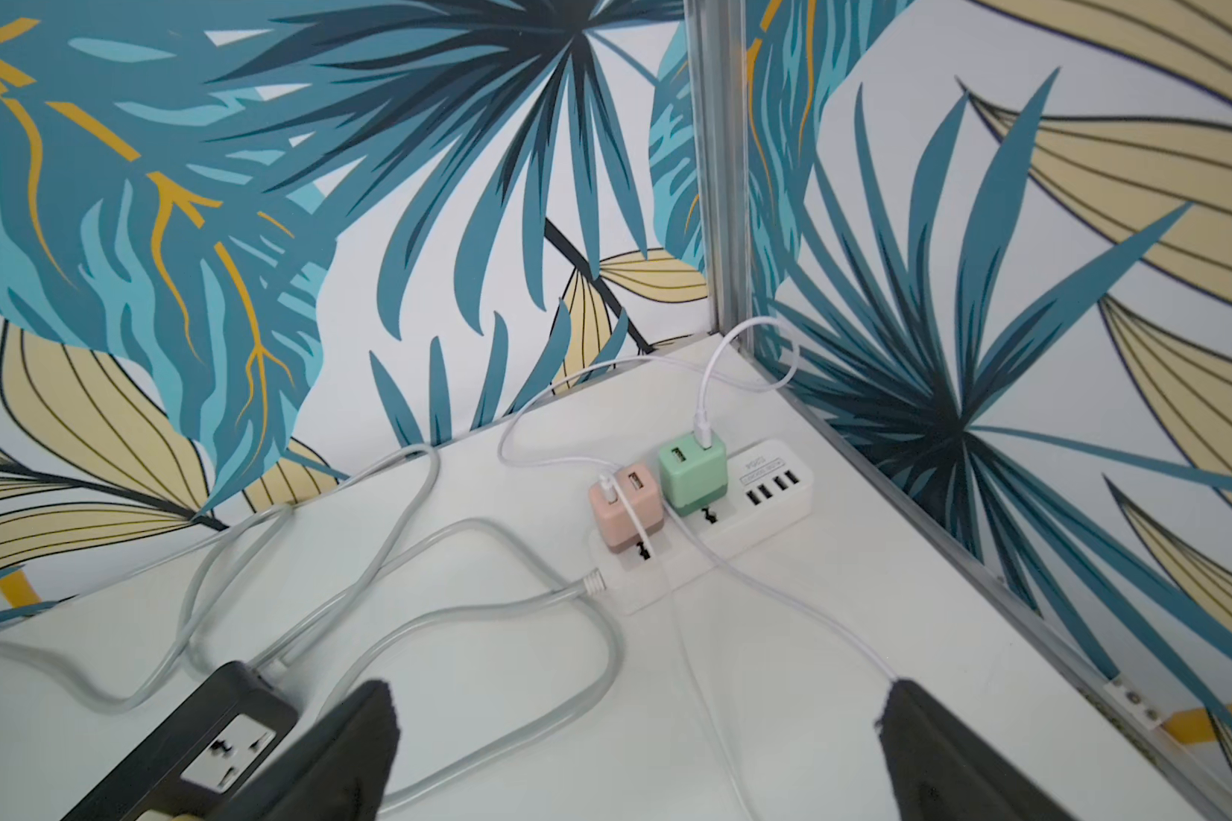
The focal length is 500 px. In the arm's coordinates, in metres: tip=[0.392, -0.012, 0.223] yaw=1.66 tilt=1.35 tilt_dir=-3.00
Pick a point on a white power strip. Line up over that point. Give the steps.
White power strip: at (768, 498)
Going straight down, the gripper lands: below the image
Gap right in the image ≈ 0.057 m
Gap up in the image ≈ 0.188 m
Image right, in the arm's axes = (cos(yaw), sin(yaw)) = (cos(1.66), sin(1.66)) = (-0.089, 0.996)
Image up, in the arm's axes = (-sin(yaw), cos(yaw)) = (-0.996, -0.089)
Move = gap right × image right + gap up × image up = 0.057 × (-0.089, 0.996) + 0.188 × (-0.996, -0.089) = (-0.192, 0.040) m
New position = tip + move = (0.392, -0.012) + (-0.192, 0.040) = (0.200, 0.028) m
Length of the move = √((-0.192)² + 0.040²) = 0.196 m
Lined up already (within 0.02 m)? 0.196 ≥ 0.02, so no
